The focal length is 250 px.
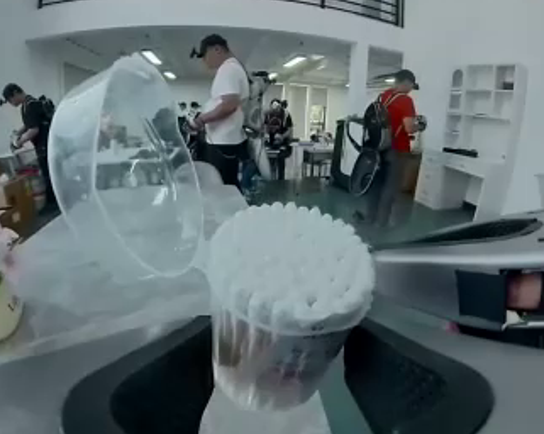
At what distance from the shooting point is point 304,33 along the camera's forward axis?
10.776 feet

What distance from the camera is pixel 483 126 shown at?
2.46 metres

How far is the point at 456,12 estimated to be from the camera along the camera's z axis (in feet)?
7.79

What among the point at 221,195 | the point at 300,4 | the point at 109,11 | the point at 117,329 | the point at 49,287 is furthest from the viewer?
the point at 300,4

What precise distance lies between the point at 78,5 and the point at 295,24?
10.584 feet

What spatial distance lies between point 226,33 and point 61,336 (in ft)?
14.13

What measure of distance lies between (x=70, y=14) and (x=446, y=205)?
5.86m

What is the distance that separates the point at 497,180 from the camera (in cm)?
228.4

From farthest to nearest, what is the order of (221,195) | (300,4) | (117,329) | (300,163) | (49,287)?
(300,163), (300,4), (221,195), (49,287), (117,329)

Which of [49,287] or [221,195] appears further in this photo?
[221,195]

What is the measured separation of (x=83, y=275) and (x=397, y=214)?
3.00 metres

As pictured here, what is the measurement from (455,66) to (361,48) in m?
1.55

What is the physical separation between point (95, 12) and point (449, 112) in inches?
199.96

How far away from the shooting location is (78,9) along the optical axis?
7.970 feet

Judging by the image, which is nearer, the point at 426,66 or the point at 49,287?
the point at 49,287

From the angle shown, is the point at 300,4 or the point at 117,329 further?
the point at 300,4

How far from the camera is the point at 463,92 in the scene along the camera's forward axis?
2523mm

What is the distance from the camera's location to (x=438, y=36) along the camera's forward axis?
280.0cm

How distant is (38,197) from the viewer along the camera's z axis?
2.46 meters

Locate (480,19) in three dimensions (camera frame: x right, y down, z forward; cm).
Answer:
(262.2, -240.6, 210.0)

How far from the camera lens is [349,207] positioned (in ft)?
9.87

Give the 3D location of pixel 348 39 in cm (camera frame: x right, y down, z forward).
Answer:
(122.3, -281.1, 343.9)

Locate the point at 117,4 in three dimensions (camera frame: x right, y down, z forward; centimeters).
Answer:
(-218.5, -291.4, 256.0)
